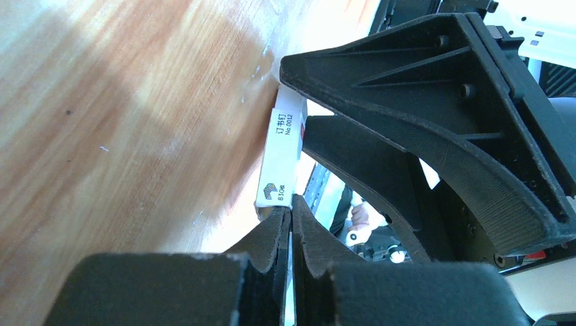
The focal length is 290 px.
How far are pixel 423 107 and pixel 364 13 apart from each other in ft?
0.85

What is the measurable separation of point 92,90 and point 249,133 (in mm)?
83

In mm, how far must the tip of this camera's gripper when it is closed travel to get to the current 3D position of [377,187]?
48

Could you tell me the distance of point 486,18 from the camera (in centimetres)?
38.1

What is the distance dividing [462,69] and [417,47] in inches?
0.98

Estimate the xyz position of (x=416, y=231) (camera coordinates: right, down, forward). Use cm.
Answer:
(6.2, 3.3, 14.7)

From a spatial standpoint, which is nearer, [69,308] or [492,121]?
[69,308]

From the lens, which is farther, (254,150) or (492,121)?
(254,150)

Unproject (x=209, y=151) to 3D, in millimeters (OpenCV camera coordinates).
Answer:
(-32, -6, 111)

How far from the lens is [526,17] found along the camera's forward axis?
36.1 cm

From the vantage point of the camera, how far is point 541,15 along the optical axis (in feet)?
1.16

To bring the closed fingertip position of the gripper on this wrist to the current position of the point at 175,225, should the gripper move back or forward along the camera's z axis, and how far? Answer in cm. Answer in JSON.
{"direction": "back", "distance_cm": 4.4}

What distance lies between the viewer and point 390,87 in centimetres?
12.5

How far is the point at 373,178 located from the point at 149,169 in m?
0.11

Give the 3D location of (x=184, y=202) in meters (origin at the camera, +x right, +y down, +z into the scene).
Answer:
(-0.039, 0.013, 0.106)

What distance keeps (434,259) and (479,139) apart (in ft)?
0.22

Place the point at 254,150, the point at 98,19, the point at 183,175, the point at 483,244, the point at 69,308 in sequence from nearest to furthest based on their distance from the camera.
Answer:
the point at 69,308 → the point at 98,19 → the point at 183,175 → the point at 483,244 → the point at 254,150

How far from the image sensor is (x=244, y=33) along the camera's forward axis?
0.11 metres

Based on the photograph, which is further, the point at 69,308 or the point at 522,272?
the point at 522,272

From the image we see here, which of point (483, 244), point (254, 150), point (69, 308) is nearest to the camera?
point (69, 308)

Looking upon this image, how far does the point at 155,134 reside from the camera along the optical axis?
0.266 feet

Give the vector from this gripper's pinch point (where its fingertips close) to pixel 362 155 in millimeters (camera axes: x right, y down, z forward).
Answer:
(41, -23, 18)

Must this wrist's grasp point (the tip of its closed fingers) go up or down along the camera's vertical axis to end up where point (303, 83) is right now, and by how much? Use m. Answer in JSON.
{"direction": "up", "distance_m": 0.054}

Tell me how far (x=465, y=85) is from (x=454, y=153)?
35 mm

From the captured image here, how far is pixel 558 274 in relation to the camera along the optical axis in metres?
0.10

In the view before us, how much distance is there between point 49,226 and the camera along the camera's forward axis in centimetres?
6.0

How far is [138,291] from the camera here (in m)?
0.03
